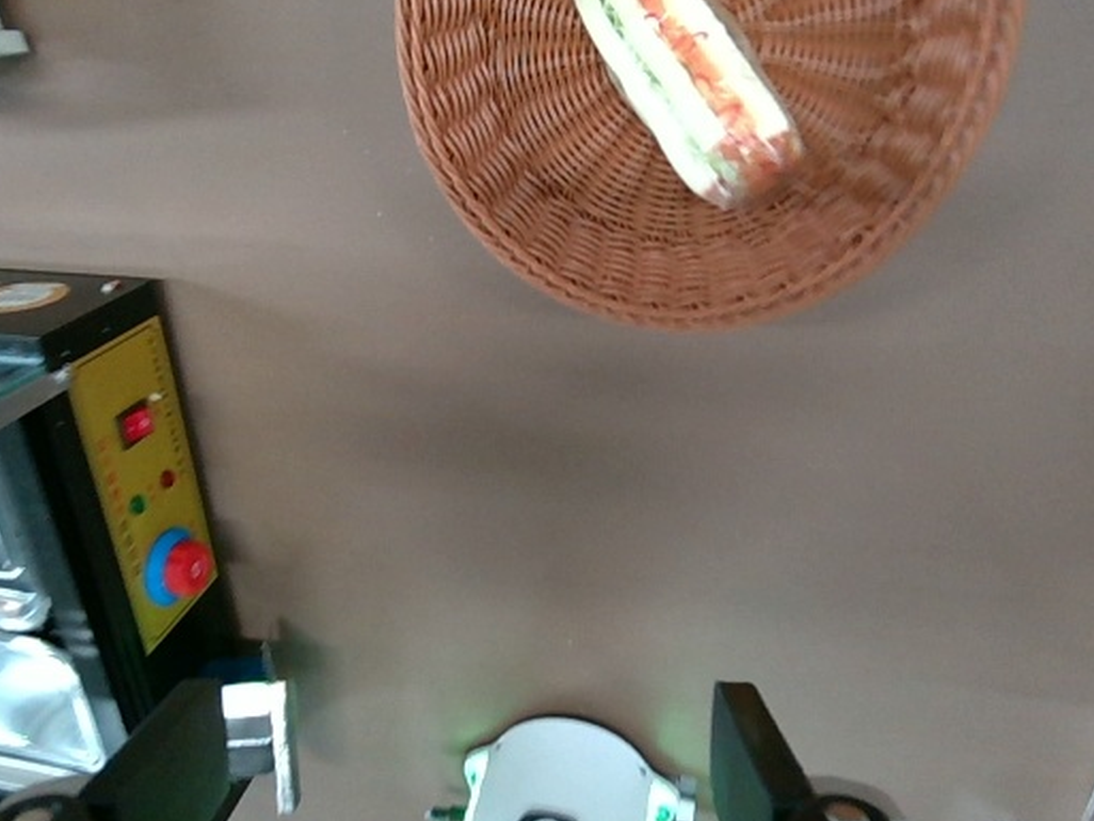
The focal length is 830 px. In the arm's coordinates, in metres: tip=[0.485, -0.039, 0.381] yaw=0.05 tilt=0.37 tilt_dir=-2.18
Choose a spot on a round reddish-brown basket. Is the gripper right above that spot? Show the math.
Round reddish-brown basket: pixel (553, 227)
Where the gripper would land: (653, 250)
Error right in the picture ≈ -0.057 m
Error up in the picture ≈ 0.014 m
Picture right, in the arm's axes = (cos(yaw), sin(yaw)) = (cos(0.05), sin(0.05)) = (0.999, 0.050)
Picture up, in the arm's axes = (-sin(yaw), cos(yaw)) = (-0.050, 0.999)
Move = error right · picture right + error up · picture up = -0.057 · (0.999, 0.050) + 0.014 · (-0.050, 0.999) = (-0.058, 0.011) m
Goal = tip + move = (0.485, -0.039) + (-0.058, 0.011) = (0.427, -0.028) m
Length of the move = √((-0.058)² + 0.011²) = 0.059 m
Lined up (within 0.02 m)? 0.059 ≥ 0.02, so no
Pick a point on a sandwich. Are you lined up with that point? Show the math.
Sandwich: pixel (685, 62)
Where the gripper would land: (653, 250)
Error right in the picture ≈ 0.016 m
Error up in the picture ≈ 0.104 m
Picture right, in the arm's axes = (cos(yaw), sin(yaw)) = (cos(0.05), sin(0.05)) = (0.999, 0.050)
Picture up, in the arm's axes = (-sin(yaw), cos(yaw)) = (-0.050, 0.999)
Move = error right · picture right + error up · picture up = 0.016 · (0.999, 0.050) + 0.104 · (-0.050, 0.999) = (0.011, 0.105) m
Goal = tip + move = (0.485, -0.039) + (0.011, 0.105) = (0.496, 0.066) m
Length of the move = √(0.011² + 0.105²) = 0.106 m
Lined up (within 0.02 m)? 0.106 ≥ 0.02, so no
